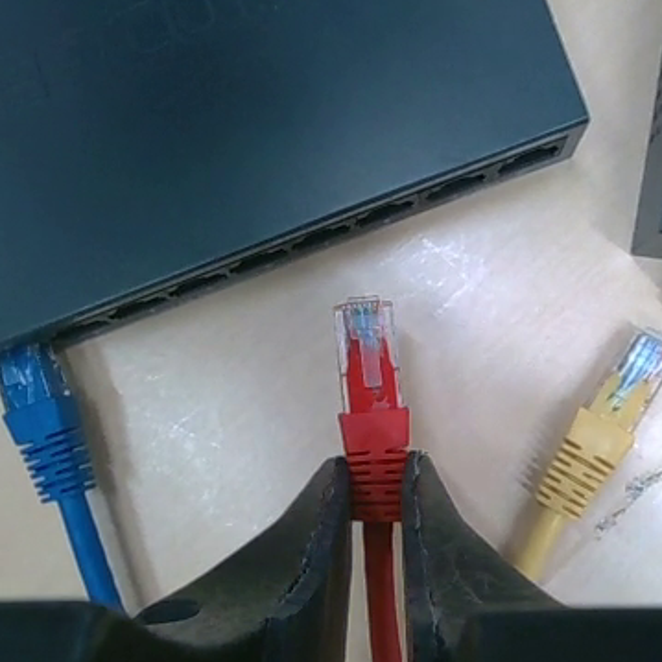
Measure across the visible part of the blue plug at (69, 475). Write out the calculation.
True span ~ 5.8 cm
Edge pixels: (11, 348), (115, 574)
Apparent span = sqrt((115 - 11)**2 + (574 - 348)**2) = 249 px
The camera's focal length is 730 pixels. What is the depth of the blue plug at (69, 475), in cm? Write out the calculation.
Depth = focal length * true span / apparent span = 730 * 5.8 / 249 = 17.0 cm
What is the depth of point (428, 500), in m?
0.117
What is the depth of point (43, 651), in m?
0.033
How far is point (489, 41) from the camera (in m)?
0.144
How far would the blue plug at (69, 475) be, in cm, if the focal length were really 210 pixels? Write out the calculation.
Depth = focal length * true span / apparent span = 210 * 5.8 / 249 = 4.9 cm
